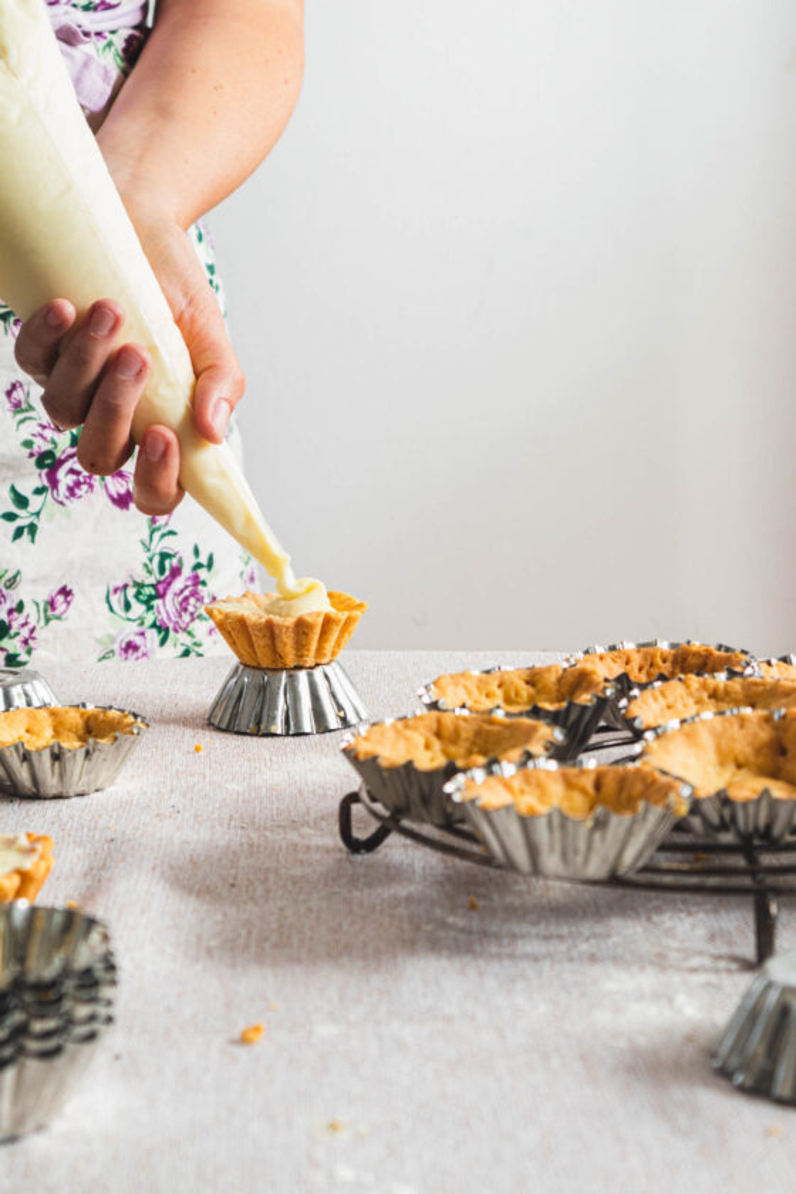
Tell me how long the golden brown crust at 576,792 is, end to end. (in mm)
Roughly 72 mm.
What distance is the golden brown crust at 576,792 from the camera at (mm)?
That's 613 mm.
